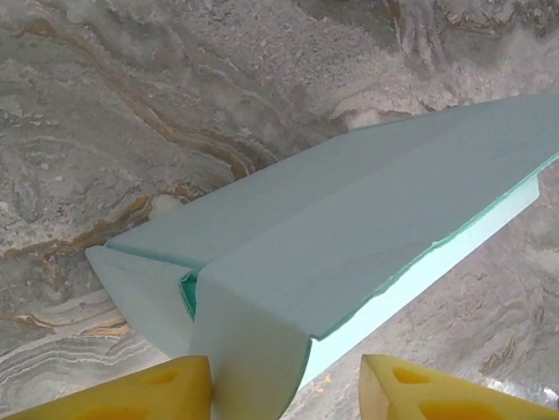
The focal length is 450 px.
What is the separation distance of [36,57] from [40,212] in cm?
6.2

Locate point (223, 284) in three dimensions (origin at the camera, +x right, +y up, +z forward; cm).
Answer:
(-1.1, -1.4, 8.7)

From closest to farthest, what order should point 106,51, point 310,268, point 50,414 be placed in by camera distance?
1. point 50,414
2. point 310,268
3. point 106,51

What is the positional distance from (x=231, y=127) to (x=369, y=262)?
0.502 feet

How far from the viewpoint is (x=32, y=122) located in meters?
0.176

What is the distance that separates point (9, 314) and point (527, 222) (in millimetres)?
363

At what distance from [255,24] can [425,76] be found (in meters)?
0.132

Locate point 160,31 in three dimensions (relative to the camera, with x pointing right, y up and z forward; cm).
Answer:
(-5.4, 8.1, 20.5)

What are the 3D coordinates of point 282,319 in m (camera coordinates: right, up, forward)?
(0.001, -0.018, 0.074)

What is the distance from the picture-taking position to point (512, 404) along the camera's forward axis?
68mm

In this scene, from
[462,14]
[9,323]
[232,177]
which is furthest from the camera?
[462,14]

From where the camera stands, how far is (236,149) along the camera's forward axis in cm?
22.4

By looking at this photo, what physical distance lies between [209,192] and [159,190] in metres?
0.024

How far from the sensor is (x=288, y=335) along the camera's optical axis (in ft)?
0.237

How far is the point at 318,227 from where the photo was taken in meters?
0.102

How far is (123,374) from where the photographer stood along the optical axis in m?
0.191

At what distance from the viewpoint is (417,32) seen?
0.302 m

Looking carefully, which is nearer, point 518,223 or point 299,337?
point 299,337

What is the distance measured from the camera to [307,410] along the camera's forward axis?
0.242 m

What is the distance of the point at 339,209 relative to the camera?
0.109 metres

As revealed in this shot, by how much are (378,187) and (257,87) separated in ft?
0.443

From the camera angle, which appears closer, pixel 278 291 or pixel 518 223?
pixel 278 291

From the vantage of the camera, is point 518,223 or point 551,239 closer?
point 518,223
